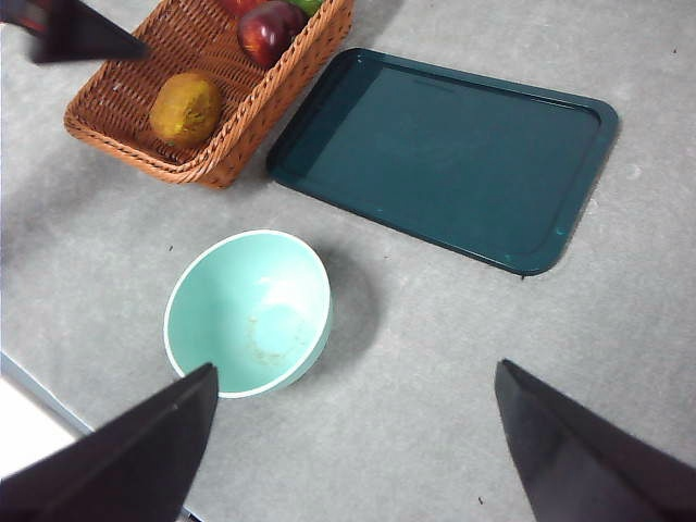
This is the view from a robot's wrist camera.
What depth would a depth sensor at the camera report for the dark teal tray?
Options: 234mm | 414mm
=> 414mm
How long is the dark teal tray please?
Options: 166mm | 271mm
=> 271mm
